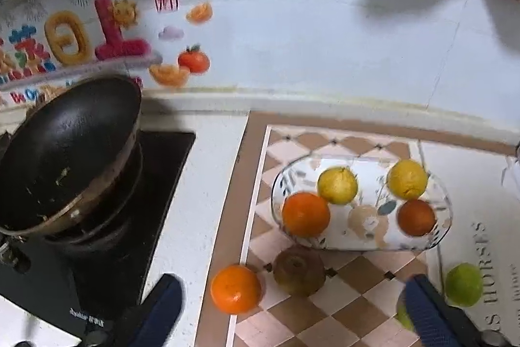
**Question:** Using clock directions with 12 straight ahead, is the plate at (442,224) nearer 9 o'clock or 3 o'clock for someone behind the camera facing the same way?
**Answer:** 3 o'clock

**Question:** For the quickest grab of the plate at (442,224), should the gripper parked at the left or right edge of the picture be used?
**Answer:** right

